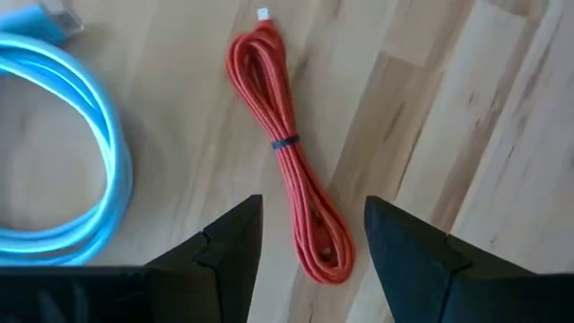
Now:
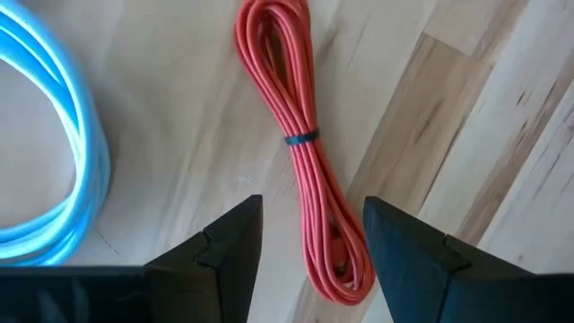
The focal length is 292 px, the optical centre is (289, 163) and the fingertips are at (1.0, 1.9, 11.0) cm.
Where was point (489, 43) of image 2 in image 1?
[438, 54]
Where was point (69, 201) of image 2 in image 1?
[101, 203]
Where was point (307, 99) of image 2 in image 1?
[286, 111]
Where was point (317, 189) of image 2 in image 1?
[299, 185]
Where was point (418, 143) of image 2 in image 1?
[386, 142]
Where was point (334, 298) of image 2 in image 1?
[322, 280]
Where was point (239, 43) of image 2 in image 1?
[230, 71]
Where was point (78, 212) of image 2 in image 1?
[108, 211]
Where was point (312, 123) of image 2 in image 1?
[292, 130]
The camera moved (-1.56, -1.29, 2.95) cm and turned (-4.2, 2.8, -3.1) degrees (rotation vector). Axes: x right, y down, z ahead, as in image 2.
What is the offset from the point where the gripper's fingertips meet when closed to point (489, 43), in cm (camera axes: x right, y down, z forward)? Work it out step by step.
In image 1: (438, 54)
Lens distortion: small
Corrected for the turn = (438, 54) rotated by (4.2, -2.8, 3.1) degrees = (431, 40)
Parallax in x = 431 - 489 = -58 px
Pixels from centre = 431 - 289 = 142 px
Depth = (focal length × move right - pixels from centre × move ahead) / parallax = (292 × (-1.56) - 142 × 2.95) / (-58) = (-455.52 - 418.9) / (-58) = -874.42 / (-58) = 15.1 cm
Right of the camera ≈ 10.5 cm
Down from the camera ≈ -6.3 cm
From the fingertips = (right, down, depth) - fingertips = (10.5, -6.3, 15.1) - (1.0, 1.9, 11.0) = (9.5, -8.2, 4.1) cm
If I closed now, would that point be between the fingertips? no
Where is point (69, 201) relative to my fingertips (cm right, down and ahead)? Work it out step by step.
In image 1: (101, 203)
Lens distortion: small
Corrected for the turn = (101, 203) rotated by (4.2, -2.8, 3.1) degrees = (80, 171)
Parallax in y = 171 - 201 = -30 px
Pixels from centre = 171 - 163 = 8 px
Depth = (focal length × move down - pixels from centre × move ahead) / parallax = (292 × (-1.29) - 8 × 2.95) / (-30) = (-376.68 - 23.6) / (-30) = -400.28 / (-30) = 13.3 cm
Right of the camera = (x - centre x) × depth / focal length = (69 - 289) × 13.3 / 292 = -10.0 cm
Down from the camera = (y - centre y) × depth / focal length = (201 - 163) × 13.3 / 292 = 1.7 cm
From the fingertips = (right, down, depth) - fingertips = (-10.0, 1.7, 13.3) - (1.0, 1.9, 11.0) = (-11.0, -0.2, 2.3) cm
If I closed now, would that point be between the fingertips? no
